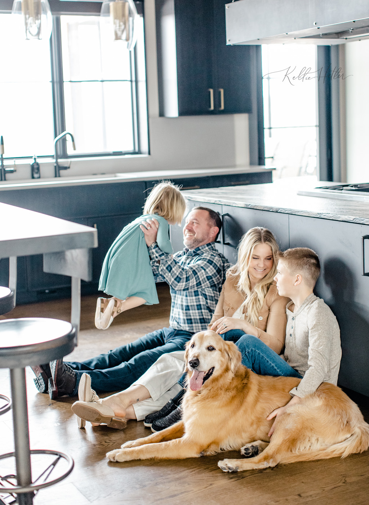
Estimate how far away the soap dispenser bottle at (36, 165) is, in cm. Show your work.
Opposite edges: (35, 155), (36, 178)
Real span ≈ 18.8 cm
Span in the image = √((36 − 35)² + (178 − 155)²) = 23 px
Focal length ≈ 570 px
Distance = focal length × real span / span in the image = 570 × 18.8 / 23 = 465.9 cm
